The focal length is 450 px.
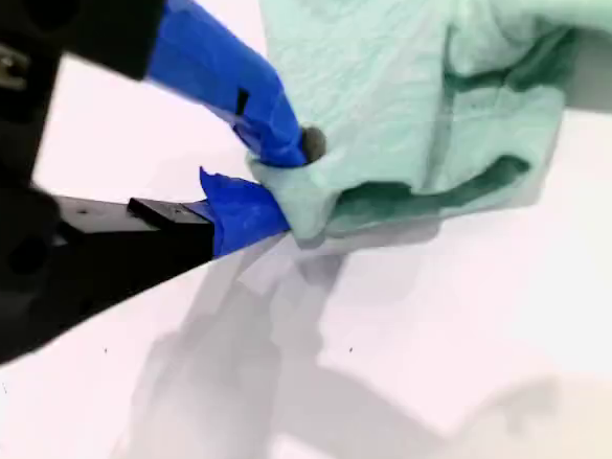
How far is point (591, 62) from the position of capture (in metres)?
0.097

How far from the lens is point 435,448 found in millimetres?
94

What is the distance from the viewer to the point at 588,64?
9.8cm

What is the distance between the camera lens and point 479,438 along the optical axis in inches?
3.49

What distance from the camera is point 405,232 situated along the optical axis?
0.118 metres
